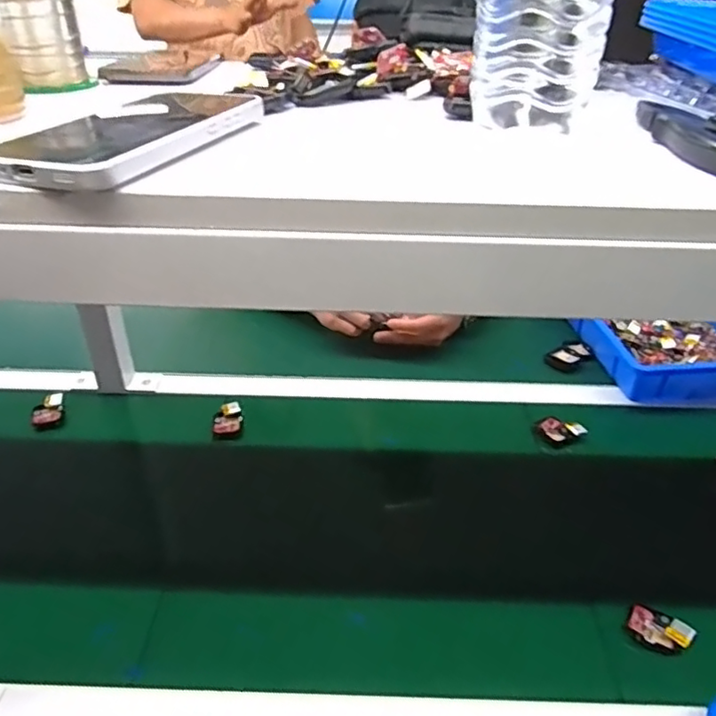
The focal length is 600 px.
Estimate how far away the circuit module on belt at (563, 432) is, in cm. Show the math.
Opposite edges: (535, 422), (586, 435)
Real span ≈ 6.7 cm
Span in pixels = sqrt((586 - 535)^2 + (435 - 422)^2) = 53 px
Depth = focal length * real span / span in pixels = 600 * 6.7 / 53 = 75.8 cm
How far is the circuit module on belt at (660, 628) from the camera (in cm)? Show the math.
Opposite edges: (626, 618), (692, 643)
Real span ≈ 6.4 cm
Span in pixels = sqrt((692 - 626)^2 + (643 - 618)^2) = 71 px
Depth = focal length * real span / span in pixels = 600 * 6.4 / 71 = 54.1 cm
